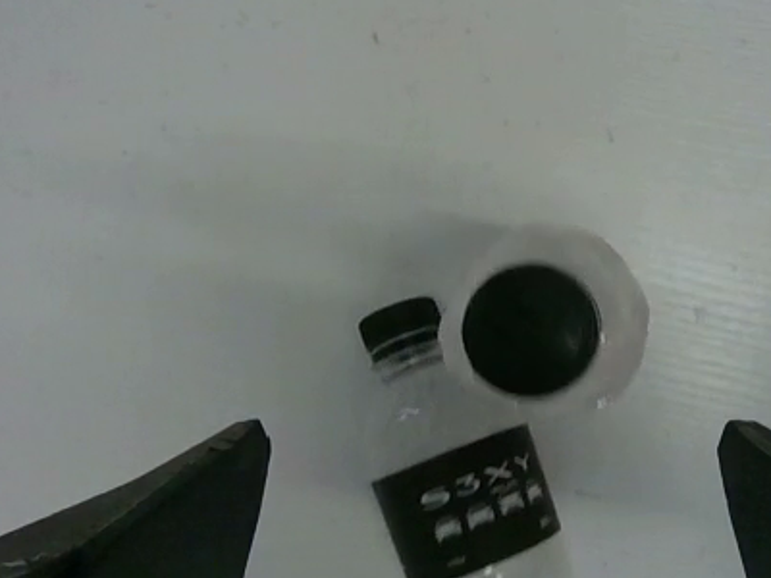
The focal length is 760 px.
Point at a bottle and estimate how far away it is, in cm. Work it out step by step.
Position in the image: (459, 484)
Opposite edges: (380, 503), (534, 452)
Size in the image = sqrt((534 - 380)^2 + (503 - 452)^2) = 162 px
Actual size: about 5.8 cm
Depth = focal length * actual size / size in the image = 760 * 5.8 / 162 = 27.2 cm
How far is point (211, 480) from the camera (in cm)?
12.2
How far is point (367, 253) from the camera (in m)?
0.316
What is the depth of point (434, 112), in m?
0.311
